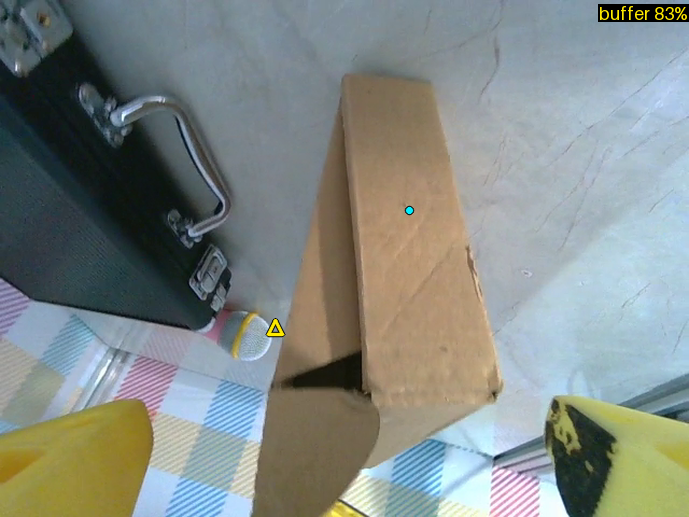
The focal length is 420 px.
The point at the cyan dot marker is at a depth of 13.9 centimetres.
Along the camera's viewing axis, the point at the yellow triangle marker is 48.4 centimetres out.
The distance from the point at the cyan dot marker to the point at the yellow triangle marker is 37.0 centimetres.
